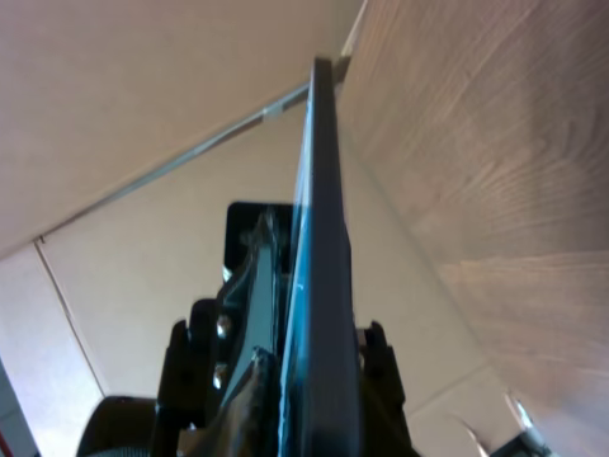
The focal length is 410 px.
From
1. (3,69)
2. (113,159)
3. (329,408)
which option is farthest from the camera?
(113,159)

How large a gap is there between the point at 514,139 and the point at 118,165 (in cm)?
56.1

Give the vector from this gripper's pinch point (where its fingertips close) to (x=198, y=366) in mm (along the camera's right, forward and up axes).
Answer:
(-44, 70, -20)

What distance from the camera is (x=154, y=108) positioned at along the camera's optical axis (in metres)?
0.537

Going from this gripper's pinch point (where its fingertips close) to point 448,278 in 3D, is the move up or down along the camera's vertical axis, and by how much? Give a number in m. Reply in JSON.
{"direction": "down", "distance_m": 0.061}

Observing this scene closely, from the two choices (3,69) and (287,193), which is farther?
(287,193)

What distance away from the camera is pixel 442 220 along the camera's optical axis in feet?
2.154

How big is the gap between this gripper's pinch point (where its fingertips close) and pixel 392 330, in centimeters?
78.8

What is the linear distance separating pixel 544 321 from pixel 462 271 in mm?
173

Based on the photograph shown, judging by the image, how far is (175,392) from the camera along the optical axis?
16.0 centimetres

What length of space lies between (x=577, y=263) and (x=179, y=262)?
665 mm

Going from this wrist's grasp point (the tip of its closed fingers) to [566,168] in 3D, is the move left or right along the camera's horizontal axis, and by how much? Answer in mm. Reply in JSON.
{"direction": "right", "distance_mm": 234}

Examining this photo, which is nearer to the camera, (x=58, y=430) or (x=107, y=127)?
(x=107, y=127)

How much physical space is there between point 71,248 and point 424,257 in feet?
2.252

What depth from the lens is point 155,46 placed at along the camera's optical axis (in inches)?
16.23

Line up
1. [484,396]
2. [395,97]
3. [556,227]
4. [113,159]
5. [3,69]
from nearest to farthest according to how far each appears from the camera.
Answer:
[3,69] < [556,227] < [395,97] < [113,159] < [484,396]

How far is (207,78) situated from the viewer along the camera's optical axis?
53.1cm

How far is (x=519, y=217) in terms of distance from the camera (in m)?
0.466

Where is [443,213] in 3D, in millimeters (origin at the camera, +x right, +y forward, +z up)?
(218, 640, 23)

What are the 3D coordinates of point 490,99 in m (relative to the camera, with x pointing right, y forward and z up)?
(0.185, 0.403, 0.128)

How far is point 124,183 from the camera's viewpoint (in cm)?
74.2

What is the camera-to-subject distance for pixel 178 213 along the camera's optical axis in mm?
824

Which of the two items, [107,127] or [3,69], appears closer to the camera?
[3,69]

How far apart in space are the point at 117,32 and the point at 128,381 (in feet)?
2.145

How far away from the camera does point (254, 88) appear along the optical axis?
64.7 cm

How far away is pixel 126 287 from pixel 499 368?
743 mm

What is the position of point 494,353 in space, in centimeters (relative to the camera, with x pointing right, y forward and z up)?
(36.1, 77.1, -23.8)
